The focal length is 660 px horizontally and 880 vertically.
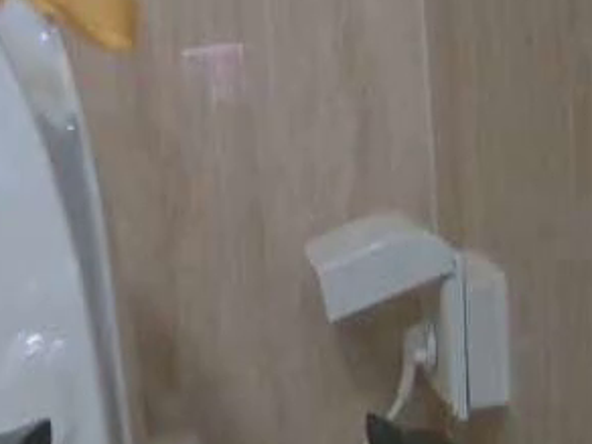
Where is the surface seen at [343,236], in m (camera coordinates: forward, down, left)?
(0.636, 0.010, -0.041)

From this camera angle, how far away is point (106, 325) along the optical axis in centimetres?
32.8

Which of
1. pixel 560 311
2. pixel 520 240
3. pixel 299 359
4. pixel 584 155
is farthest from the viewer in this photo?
pixel 299 359

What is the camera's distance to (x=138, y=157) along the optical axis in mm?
677

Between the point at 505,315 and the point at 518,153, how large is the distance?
0.105 meters

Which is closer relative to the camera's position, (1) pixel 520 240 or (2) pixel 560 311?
(2) pixel 560 311

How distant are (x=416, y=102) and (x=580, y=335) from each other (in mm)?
280

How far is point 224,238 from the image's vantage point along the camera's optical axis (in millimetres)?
699

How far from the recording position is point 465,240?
674 millimetres

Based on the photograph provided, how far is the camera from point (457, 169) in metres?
0.678

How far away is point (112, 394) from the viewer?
0.322m

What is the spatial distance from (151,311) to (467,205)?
32.9 centimetres

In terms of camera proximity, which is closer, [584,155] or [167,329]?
[584,155]

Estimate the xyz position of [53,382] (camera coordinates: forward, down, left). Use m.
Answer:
(0.310, 0.060, 0.120)

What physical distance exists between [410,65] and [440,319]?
0.223m

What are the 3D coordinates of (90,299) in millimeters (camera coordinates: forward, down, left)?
(320, 29, 105)

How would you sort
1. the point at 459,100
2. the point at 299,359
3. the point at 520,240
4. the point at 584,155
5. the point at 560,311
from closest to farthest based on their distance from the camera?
the point at 584,155 < the point at 560,311 < the point at 520,240 < the point at 459,100 < the point at 299,359

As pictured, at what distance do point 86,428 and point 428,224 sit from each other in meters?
0.491

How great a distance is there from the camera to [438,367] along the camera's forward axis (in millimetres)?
615

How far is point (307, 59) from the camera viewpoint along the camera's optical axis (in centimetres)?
70.2

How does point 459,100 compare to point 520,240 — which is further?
point 459,100

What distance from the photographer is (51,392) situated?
310 mm

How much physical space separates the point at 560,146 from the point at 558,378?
0.134 m
